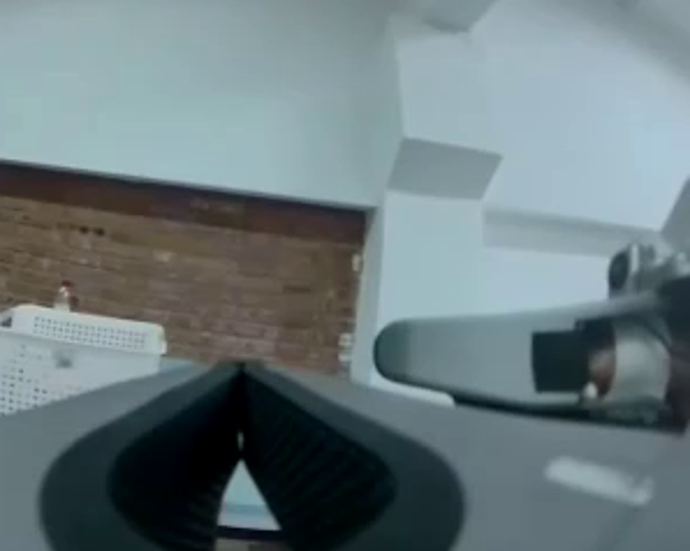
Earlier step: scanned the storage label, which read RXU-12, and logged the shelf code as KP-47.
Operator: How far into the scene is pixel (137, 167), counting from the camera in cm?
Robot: Estimated at 105.7 centimeters.
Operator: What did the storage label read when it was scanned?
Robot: RXU-12
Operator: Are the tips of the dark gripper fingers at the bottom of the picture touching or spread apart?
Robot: The tips of the dark gripper fingers are touching.
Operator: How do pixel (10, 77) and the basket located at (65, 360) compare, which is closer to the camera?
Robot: Going with the basket located at (65, 360).
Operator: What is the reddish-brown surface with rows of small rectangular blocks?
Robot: It is a brick wall.
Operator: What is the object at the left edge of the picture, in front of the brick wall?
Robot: A white plastic basket
